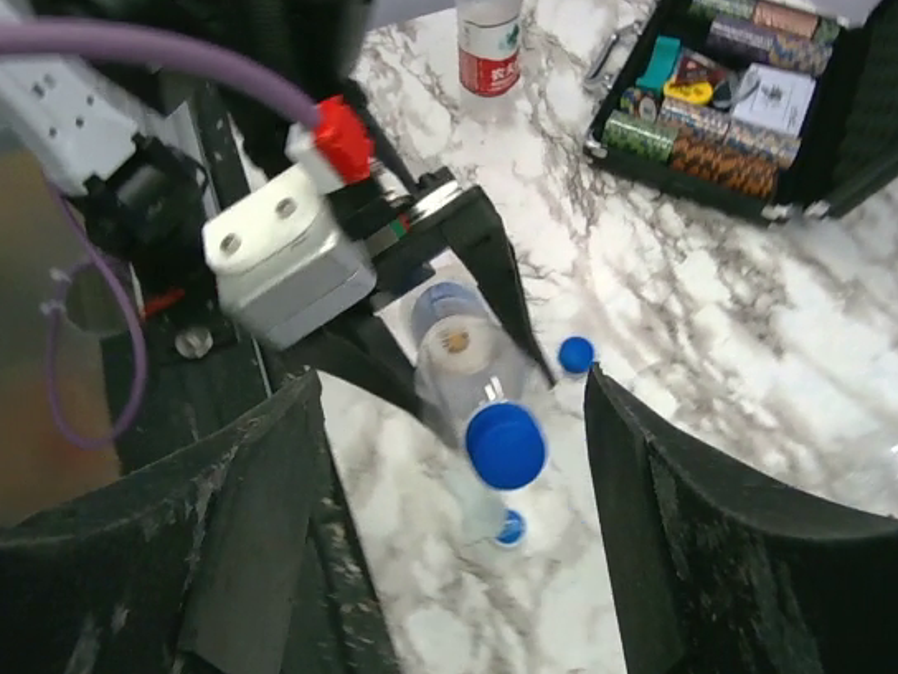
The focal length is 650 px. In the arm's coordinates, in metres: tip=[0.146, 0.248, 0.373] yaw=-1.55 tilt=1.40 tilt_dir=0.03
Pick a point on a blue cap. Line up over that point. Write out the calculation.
Blue cap: pixel (502, 438)
Where the gripper would land: (482, 589)
Error right in the image ≈ 0.013 m
Error up in the image ≈ 0.021 m
Image right, in the arm's axes = (cos(yaw), sin(yaw)) = (cos(-1.55), sin(-1.55)) = (0.021, -1.000)
Image up, in the arm's axes = (-sin(yaw), cos(yaw)) = (1.000, 0.021)
Move = error right × image right + error up × image up = 0.013 × (0.021, -1.000) + 0.021 × (1.000, 0.021) = (0.021, -0.013) m
Goal = tip + move = (0.146, 0.248) + (0.021, -0.013) = (0.167, 0.235) m
Distance to move = √(0.021² + (-0.013)²) = 0.025 m
Already lined up (within 0.02 m)? 0.025 ≥ 0.02, so no
